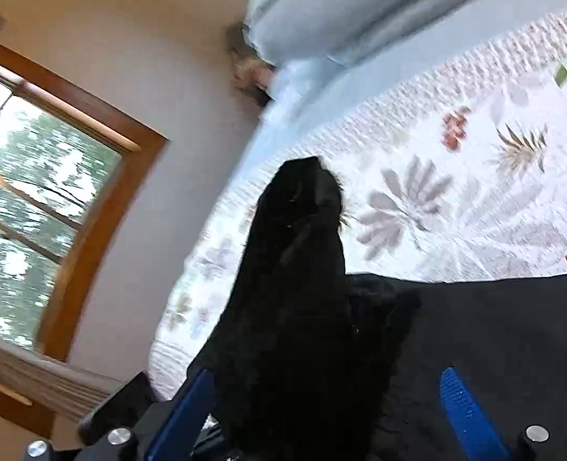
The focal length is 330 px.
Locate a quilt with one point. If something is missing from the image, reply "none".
(539, 158)
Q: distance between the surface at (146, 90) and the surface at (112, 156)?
approximately 0.45 m
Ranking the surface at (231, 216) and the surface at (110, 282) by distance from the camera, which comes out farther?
the surface at (110, 282)
